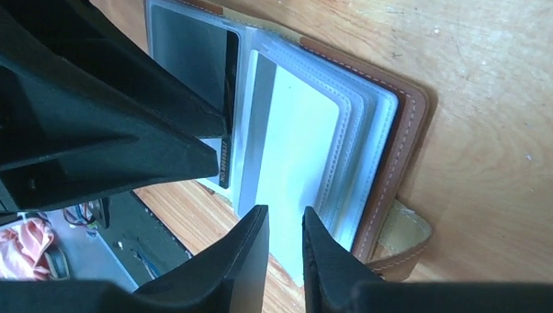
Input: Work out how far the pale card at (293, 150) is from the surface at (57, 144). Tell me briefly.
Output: 9.0 cm
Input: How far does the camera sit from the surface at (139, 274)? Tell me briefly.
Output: Looks like 41.0 cm.
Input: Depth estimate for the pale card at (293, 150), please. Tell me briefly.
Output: Roughly 15.2 cm.
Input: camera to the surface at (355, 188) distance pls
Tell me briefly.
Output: Looks like 13.8 cm.
